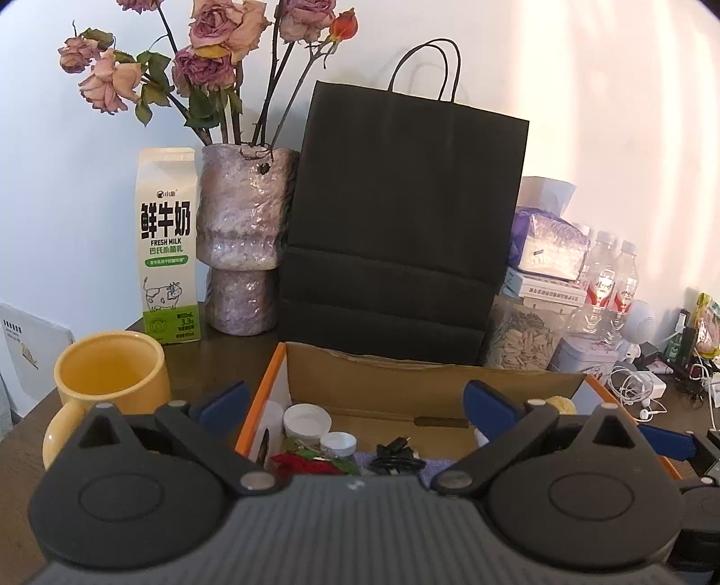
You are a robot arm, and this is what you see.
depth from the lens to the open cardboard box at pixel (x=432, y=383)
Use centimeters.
30.1 cm

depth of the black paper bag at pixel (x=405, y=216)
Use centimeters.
36.5 cm

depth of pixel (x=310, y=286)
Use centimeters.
39.9 cm

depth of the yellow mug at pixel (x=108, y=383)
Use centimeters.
23.0 cm

